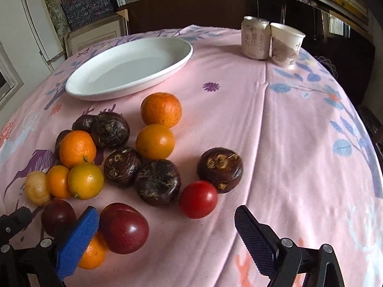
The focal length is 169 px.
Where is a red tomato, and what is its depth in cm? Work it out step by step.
Pixel: (198, 198)
Opposite edges: (186, 216), (210, 183)
Span in the image = sqrt((210 - 186)^2 + (216 - 183)^2) = 41 px
True span ≈ 3.1 cm
Depth = focal length * true span / span in the image = 169 * 3.1 / 41 = 12.8 cm
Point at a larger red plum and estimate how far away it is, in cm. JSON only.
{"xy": [124, 228], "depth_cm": 10.6}
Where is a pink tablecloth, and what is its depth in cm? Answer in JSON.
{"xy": [289, 143], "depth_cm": 15.1}
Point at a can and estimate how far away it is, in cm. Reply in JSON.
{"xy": [254, 38], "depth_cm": 23.3}
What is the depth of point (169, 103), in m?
0.169
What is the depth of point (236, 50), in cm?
30.2
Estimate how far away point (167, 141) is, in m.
0.152
